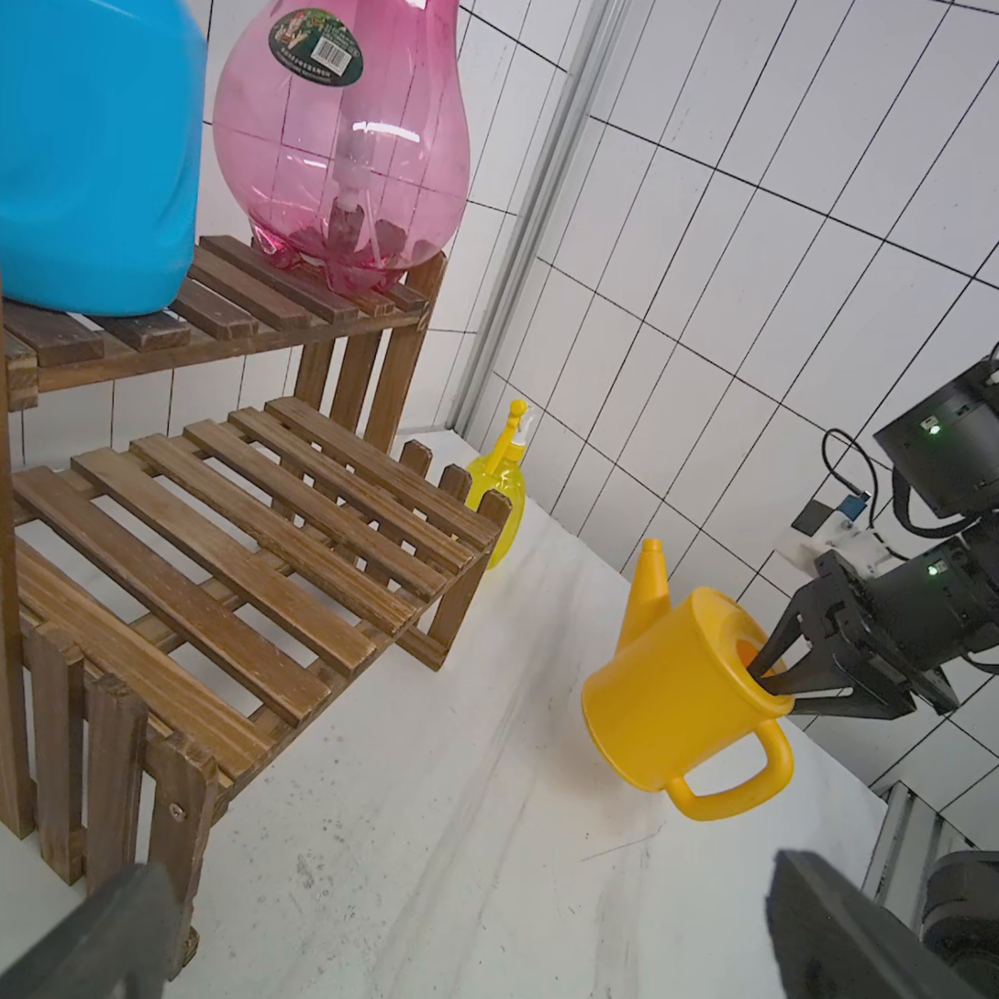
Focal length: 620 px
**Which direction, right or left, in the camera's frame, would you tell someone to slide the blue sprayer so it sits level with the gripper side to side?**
Right.

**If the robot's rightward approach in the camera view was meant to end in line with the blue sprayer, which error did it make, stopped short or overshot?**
Overshot.

